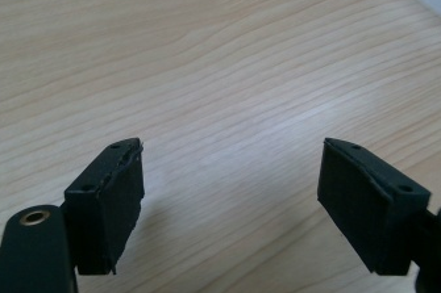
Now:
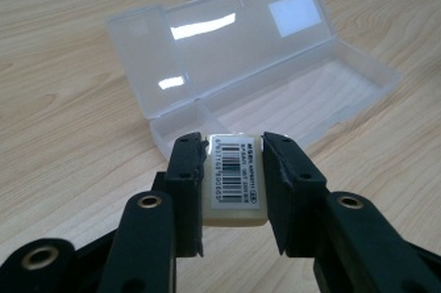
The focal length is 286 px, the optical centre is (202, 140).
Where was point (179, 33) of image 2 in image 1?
out of view
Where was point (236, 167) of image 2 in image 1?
out of view
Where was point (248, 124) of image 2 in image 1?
out of view
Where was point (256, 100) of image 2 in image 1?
out of view
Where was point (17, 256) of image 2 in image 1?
on the gripper
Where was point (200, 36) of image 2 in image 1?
out of view
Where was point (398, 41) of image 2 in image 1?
out of view
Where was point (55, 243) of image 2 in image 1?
on the gripper
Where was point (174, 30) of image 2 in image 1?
out of view
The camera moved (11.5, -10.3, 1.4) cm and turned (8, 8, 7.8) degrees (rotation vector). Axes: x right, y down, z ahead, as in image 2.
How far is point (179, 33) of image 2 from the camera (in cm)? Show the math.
In image 1: out of view, so can't triangulate
Depth by eye ≈ 21.3 cm
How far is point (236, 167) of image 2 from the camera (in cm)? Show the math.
In image 1: out of view, so can't triangulate
Depth by eye ≈ 10.0 cm
